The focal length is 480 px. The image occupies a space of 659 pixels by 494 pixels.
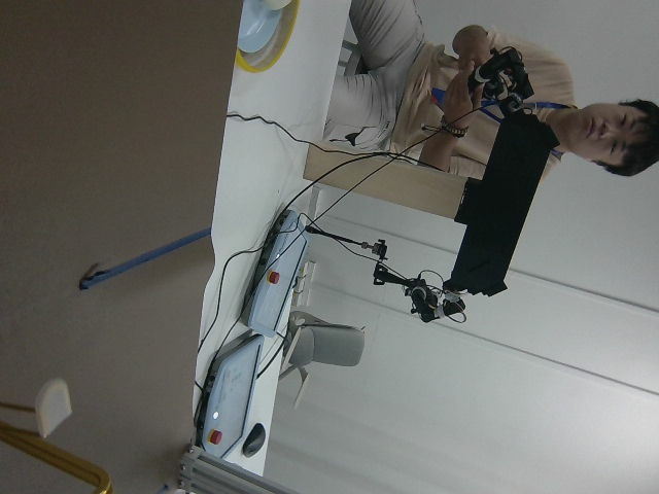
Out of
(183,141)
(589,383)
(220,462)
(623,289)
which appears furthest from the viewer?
(589,383)

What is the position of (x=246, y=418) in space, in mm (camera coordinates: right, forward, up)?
(-215, 1236, -435)

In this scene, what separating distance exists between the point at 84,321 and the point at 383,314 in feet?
7.62

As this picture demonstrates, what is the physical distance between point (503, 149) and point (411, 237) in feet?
4.92

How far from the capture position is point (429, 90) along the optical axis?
58.26 inches

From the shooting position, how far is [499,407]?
263.7 cm

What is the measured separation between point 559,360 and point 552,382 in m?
0.13

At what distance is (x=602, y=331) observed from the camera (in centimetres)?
235.7

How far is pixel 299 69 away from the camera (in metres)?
1.01

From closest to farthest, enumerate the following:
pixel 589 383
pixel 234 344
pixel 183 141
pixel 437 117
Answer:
pixel 183 141, pixel 234 344, pixel 437 117, pixel 589 383

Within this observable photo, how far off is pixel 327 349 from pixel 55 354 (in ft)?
6.51

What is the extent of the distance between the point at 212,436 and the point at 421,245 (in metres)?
1.74

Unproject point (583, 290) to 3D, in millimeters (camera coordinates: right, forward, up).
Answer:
(1237, 2337, -200)

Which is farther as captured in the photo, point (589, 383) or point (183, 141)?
point (589, 383)

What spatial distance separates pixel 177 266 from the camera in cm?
59.5

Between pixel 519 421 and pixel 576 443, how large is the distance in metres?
0.30

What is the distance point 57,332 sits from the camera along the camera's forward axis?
17.12 inches

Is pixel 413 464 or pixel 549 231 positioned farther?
pixel 413 464

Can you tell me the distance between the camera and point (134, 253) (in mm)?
508

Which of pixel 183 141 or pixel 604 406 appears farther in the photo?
pixel 604 406

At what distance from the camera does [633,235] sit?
2205 millimetres

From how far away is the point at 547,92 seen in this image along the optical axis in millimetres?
1449

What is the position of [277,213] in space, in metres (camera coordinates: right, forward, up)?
(-0.125, 1.141, 0.086)
